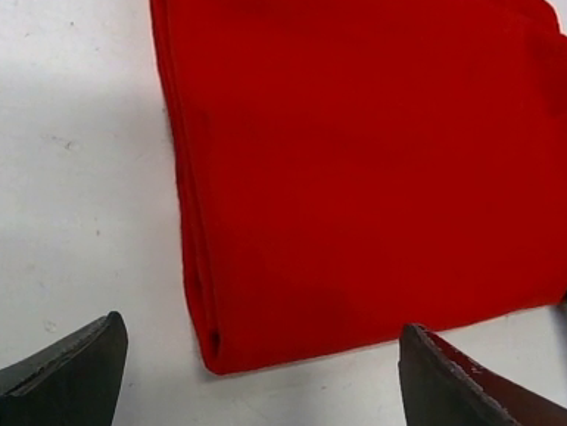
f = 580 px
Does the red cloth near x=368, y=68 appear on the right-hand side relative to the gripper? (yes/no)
Yes
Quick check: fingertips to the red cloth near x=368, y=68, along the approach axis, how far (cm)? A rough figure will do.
13 cm
